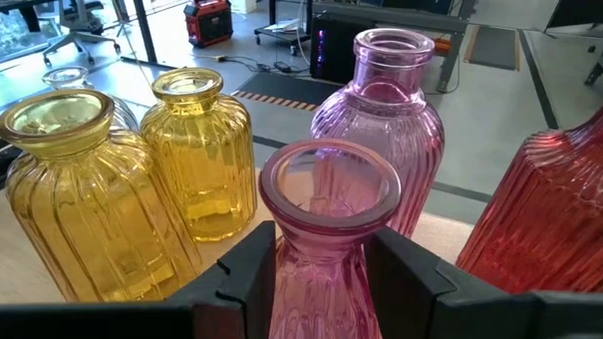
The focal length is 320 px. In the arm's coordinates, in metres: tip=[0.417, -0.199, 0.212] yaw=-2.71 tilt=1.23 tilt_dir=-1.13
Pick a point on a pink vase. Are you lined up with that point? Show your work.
Pink vase: pixel (326, 261)
Going straight down, the gripper lands at: (322, 235)
Gap right in the picture ≈ -0.001 m
Gap up in the picture ≈ -0.016 m
Picture right, in the arm's axes = (cos(yaw), sin(yaw)) = (cos(-2.71), sin(-2.71)) = (-0.908, -0.418)
Picture up, in the arm's axes = (-sin(yaw), cos(yaw)) = (0.418, -0.908)
Move = gap right × picture right + gap up × picture up = -0.001 × (-0.908, -0.418) + (-0.016) × (0.418, -0.908) = (-0.006, 0.015) m
New position = tip + move = (0.417, -0.199) + (-0.006, 0.015) = (0.411, -0.184) m
Length of the move = √((-0.006)² + 0.015²) = 0.016 m
Lined up (within 0.02 m)? 0.016 < 0.02, so yes
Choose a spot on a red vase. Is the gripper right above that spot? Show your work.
Red vase: pixel (549, 208)
Going straight down, the gripper lands at: (322, 235)
Gap right in the picture ≈ 0.092 m
Gap up in the picture ≈ 0.019 m
Picture right, in the arm's axes = (cos(yaw), sin(yaw)) = (cos(-2.71), sin(-2.71)) = (-0.908, -0.418)
Picture up, in the arm's axes = (-sin(yaw), cos(yaw)) = (0.418, -0.908)
Move = gap right × picture right + gap up × picture up = 0.092 × (-0.908, -0.418) + 0.019 × (0.418, -0.908) = (-0.076, -0.056) m
New position = tip + move = (0.417, -0.199) + (-0.076, -0.056) = (0.341, -0.255) m
Length of the move = √((-0.076)² + (-0.056)²) = 0.094 m
Lined up (within 0.02 m)? 0.094 ≥ 0.02, so no
